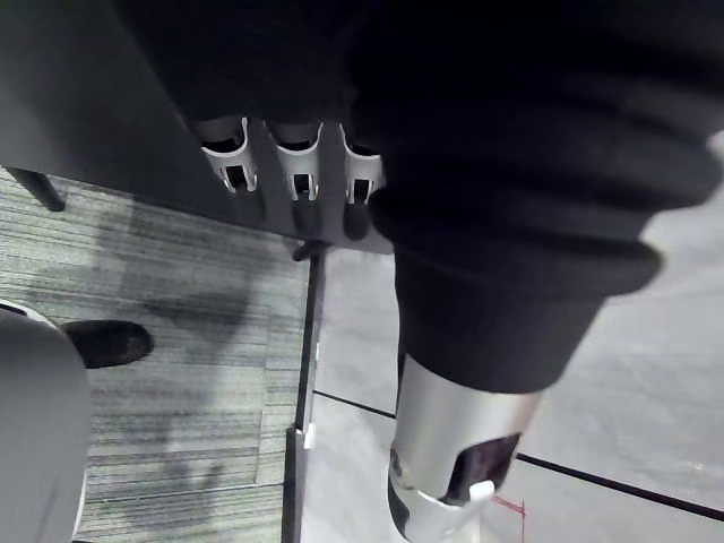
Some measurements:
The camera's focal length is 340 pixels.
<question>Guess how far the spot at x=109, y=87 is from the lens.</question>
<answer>around 4 inches</answer>
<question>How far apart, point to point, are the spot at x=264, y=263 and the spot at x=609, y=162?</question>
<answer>around 25 inches</answer>
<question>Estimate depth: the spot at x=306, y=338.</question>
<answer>around 26 inches</answer>
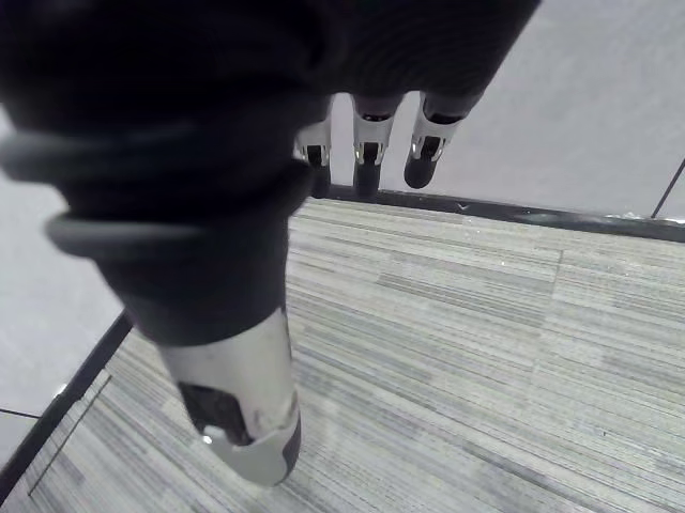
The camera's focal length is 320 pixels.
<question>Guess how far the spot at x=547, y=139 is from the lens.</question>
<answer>around 21 inches</answer>
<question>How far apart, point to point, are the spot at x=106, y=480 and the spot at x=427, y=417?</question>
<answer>around 28 inches</answer>
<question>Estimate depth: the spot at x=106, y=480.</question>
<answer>around 27 inches</answer>
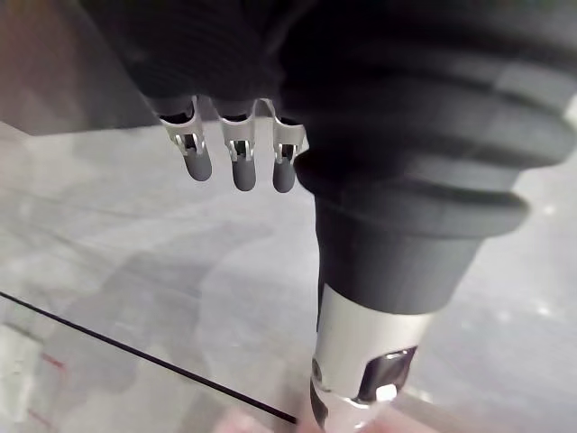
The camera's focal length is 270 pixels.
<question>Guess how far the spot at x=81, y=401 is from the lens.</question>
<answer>around 6 inches</answer>
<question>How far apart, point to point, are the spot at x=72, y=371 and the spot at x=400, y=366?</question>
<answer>around 8 inches</answer>
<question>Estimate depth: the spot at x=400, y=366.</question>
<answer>around 3 inches</answer>
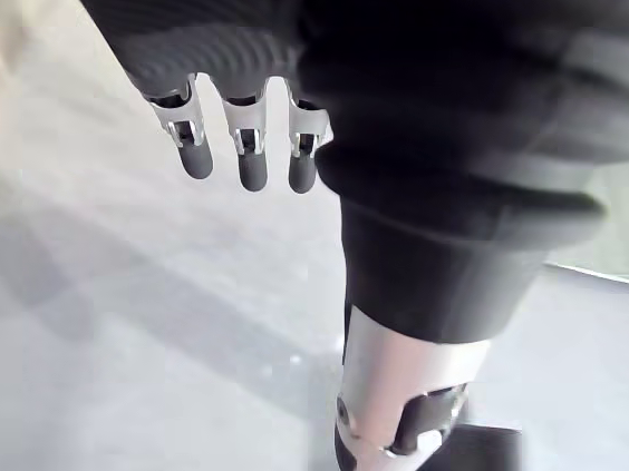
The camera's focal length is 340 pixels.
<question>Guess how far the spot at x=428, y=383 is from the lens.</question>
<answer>around 3 inches</answer>
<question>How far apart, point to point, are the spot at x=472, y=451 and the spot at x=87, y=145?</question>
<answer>around 8 inches</answer>
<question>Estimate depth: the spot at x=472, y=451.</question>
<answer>around 5 inches</answer>
